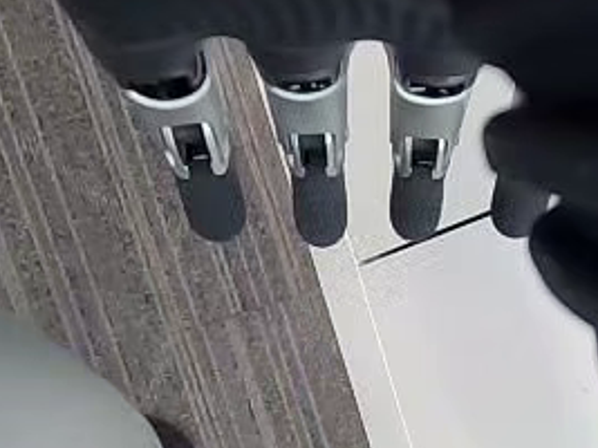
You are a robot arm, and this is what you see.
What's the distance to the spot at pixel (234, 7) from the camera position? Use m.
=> 0.087
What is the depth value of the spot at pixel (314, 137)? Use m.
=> 0.169
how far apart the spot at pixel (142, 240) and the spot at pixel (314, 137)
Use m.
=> 0.582
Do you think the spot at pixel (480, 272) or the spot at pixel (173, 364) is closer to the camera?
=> spot at pixel (480, 272)
